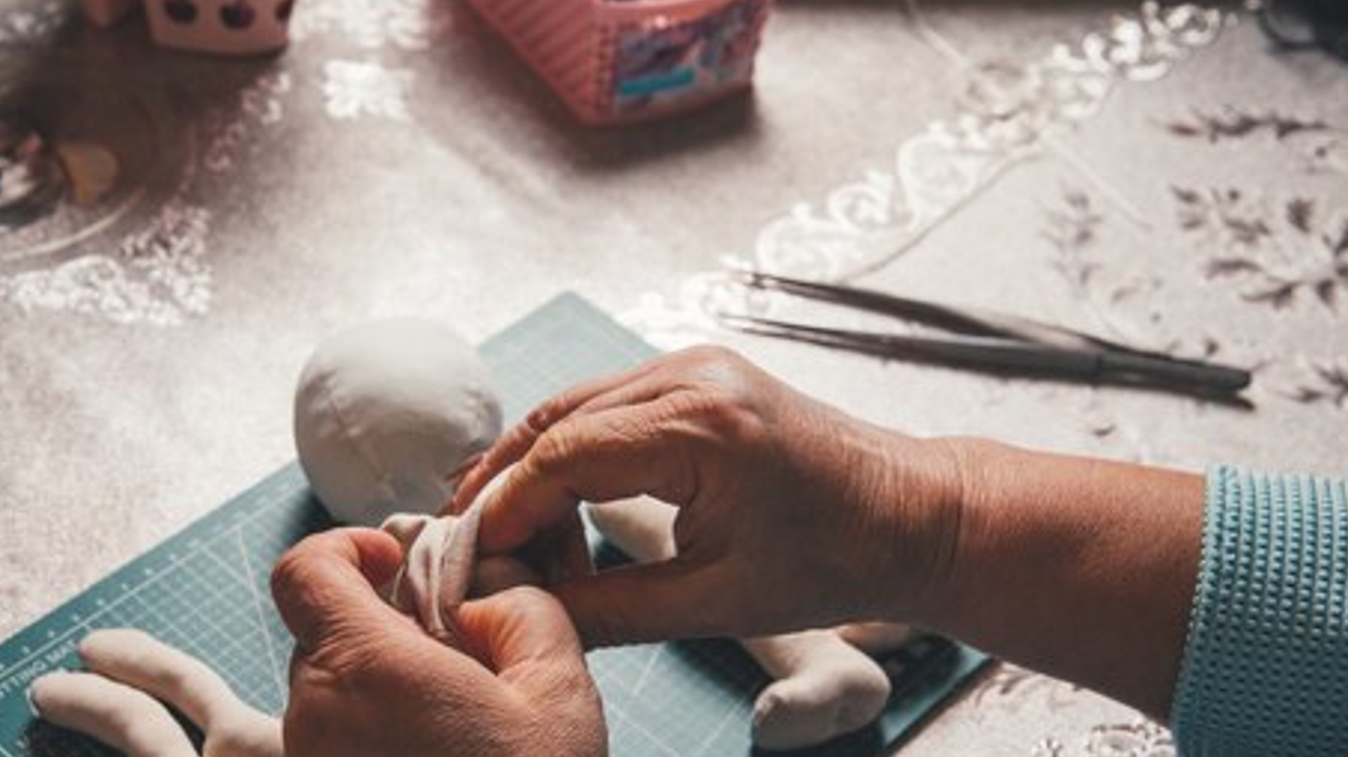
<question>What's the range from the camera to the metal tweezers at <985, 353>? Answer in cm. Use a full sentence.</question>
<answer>Relative to the camera, the metal tweezers at <985, 353> sits at a depth of 82.5 cm.</answer>
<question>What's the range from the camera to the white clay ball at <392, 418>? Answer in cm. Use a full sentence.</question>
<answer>Relative to the camera, the white clay ball at <392, 418> sits at a depth of 72.9 cm.</answer>
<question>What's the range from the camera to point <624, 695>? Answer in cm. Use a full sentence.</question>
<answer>Relative to the camera, point <624, 695> sits at a depth of 73.2 cm.</answer>
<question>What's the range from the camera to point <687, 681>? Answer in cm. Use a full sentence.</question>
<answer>Relative to the camera, point <687, 681> sits at a depth of 73.6 cm.</answer>
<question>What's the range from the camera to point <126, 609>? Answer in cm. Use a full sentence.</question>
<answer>Relative to the camera, point <126, 609> sits at a depth of 73.5 cm.</answer>
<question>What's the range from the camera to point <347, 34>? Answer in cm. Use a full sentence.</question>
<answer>Relative to the camera, point <347, 34> sits at a depth of 91.7 cm.</answer>
